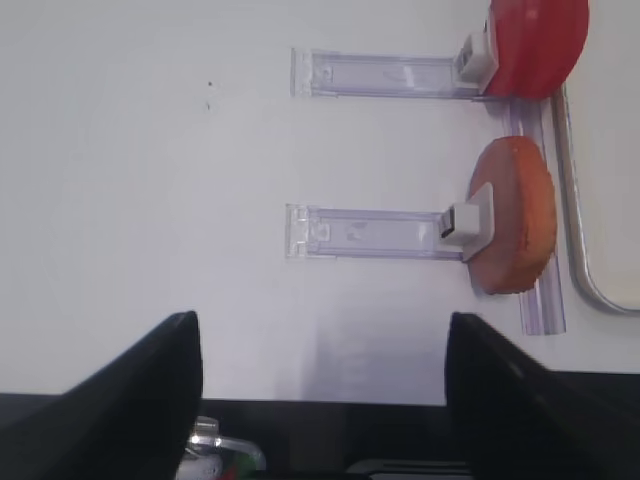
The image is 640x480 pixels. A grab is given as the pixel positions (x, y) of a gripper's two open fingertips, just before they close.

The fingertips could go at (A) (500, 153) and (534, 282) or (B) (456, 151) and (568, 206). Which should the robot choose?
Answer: B

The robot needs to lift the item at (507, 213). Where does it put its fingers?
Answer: [[463, 172], [572, 260]]

